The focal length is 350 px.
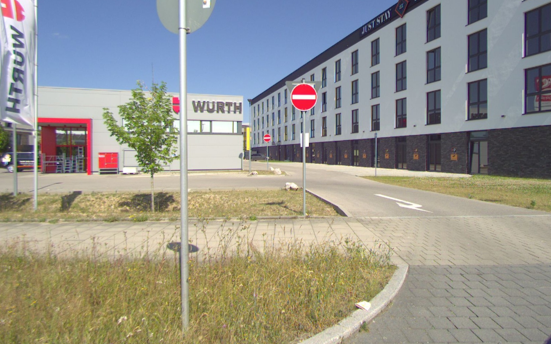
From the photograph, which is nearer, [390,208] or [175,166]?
[390,208]

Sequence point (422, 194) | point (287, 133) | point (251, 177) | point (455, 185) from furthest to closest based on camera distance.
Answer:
1. point (287, 133)
2. point (251, 177)
3. point (455, 185)
4. point (422, 194)

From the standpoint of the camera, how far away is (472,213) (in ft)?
24.7

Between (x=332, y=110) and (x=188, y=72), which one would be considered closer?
(x=188, y=72)

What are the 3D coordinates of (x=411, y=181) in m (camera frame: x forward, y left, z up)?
(17.75, -6.96, -0.46)

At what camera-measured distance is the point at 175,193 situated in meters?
16.0

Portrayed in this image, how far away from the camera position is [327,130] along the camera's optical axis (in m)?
45.1

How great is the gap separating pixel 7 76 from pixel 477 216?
504 inches

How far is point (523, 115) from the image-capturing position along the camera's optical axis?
19730mm

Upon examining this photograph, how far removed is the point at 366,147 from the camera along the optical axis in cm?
3625

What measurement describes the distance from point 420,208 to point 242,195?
730 cm

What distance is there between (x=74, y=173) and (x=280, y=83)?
41.9 metres

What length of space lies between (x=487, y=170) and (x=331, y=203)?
18.6 metres

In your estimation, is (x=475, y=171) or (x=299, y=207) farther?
(x=475, y=171)

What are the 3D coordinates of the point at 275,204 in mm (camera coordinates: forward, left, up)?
(9721, -10, -850)

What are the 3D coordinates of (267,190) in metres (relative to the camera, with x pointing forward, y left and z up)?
(15.99, 0.33, -0.78)

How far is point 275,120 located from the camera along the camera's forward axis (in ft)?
221

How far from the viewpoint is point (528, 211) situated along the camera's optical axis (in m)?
7.70

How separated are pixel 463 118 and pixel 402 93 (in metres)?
7.25

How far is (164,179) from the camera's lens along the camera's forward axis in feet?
76.1

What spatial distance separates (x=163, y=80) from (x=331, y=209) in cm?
770

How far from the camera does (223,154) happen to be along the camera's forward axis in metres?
31.7

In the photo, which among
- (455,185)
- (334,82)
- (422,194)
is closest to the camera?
(422,194)
